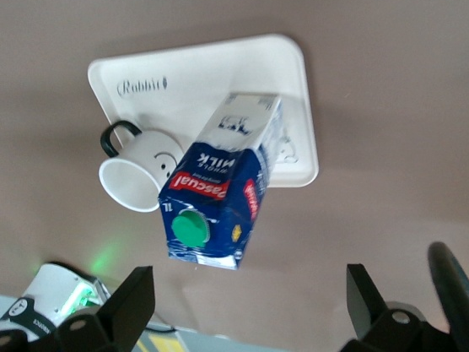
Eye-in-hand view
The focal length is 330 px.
The forward distance from the fingertips along the tool axis to the green cap is 11 cm.
Distance from the claw tips to the carton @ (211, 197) is estimated at 12 cm.
Compared with the jaws, the green cap is off to the left.
Measured sideways from the fingers, the position of the cup is 20 cm to the left.
Measured along the approach axis, the fingertips are short of the cup by 32 cm.
